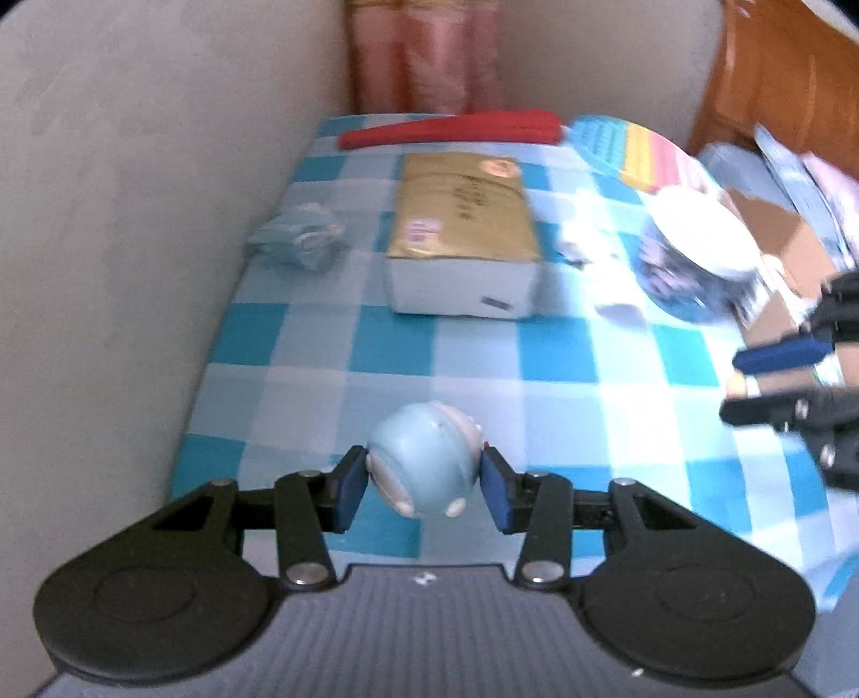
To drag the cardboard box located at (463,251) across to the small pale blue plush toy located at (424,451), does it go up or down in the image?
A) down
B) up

A) down

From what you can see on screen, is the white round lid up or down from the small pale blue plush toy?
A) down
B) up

B) up

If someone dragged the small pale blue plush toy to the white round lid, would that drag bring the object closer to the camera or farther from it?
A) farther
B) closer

A) farther

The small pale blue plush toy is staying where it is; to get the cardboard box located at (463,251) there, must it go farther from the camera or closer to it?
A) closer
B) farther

A) closer

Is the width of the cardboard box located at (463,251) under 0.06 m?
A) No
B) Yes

A) No

